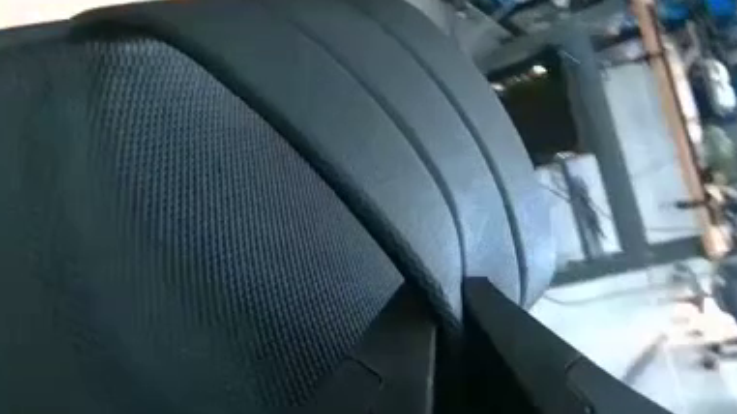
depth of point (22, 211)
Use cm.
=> Approx. 9 cm.
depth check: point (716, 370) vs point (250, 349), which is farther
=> Point (716, 370).
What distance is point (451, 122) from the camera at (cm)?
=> Approx. 11 cm.
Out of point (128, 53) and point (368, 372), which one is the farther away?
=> Point (128, 53).
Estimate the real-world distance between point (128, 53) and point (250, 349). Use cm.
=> Approx. 5 cm.
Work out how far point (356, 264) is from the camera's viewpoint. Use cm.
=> Approx. 11 cm.
